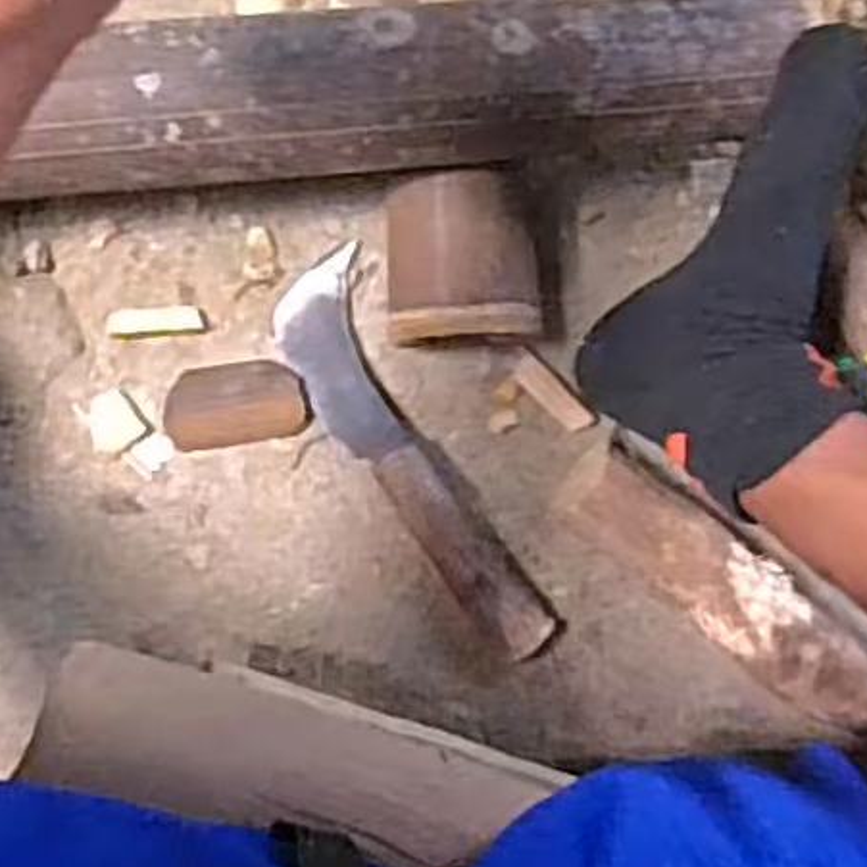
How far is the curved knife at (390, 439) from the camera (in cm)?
66.3
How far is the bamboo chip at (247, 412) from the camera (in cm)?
66.2
